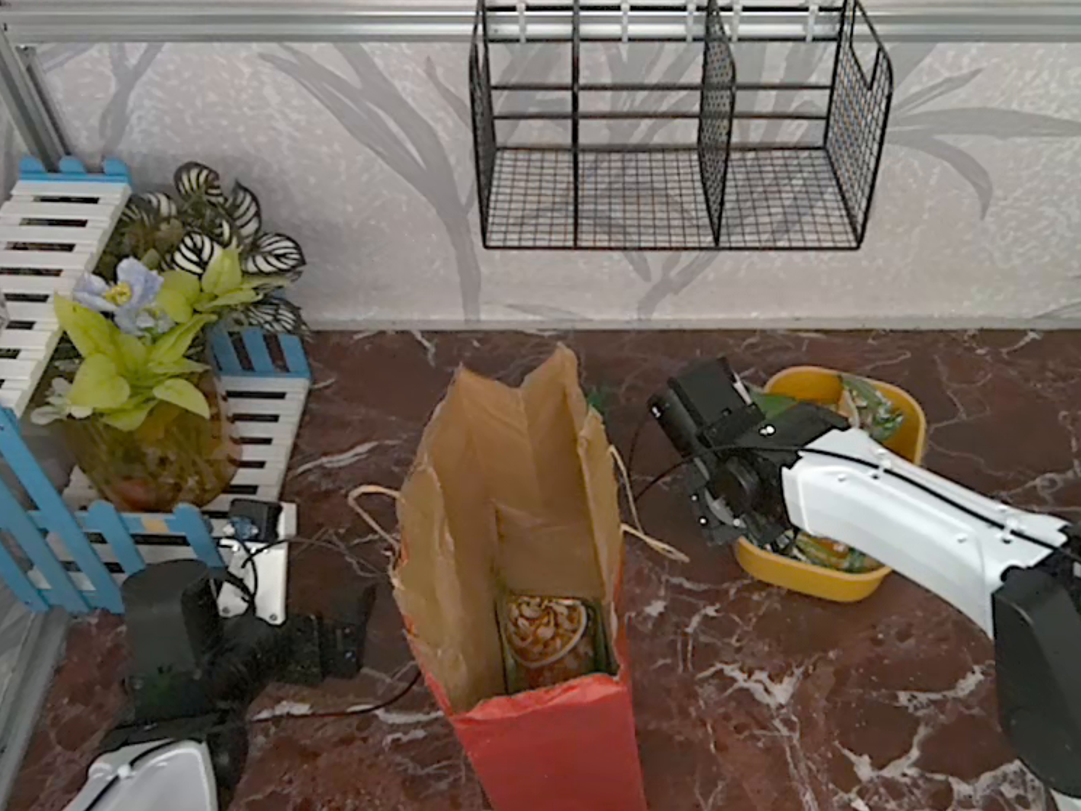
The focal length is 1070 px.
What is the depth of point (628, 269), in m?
1.221
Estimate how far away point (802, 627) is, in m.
0.992
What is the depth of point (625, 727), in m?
0.710
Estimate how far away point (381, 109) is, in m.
1.063
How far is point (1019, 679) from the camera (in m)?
0.554
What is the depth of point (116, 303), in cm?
84.7
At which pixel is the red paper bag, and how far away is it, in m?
(516, 539), 1.020 m
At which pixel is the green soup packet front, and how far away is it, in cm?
(549, 638), 95.9 cm
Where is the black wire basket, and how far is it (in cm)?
(596, 124), 107.8 cm
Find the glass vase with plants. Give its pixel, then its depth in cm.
(189, 250), 89.9 cm
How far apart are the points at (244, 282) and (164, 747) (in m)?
0.425
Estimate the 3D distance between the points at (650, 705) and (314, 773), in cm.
29.2
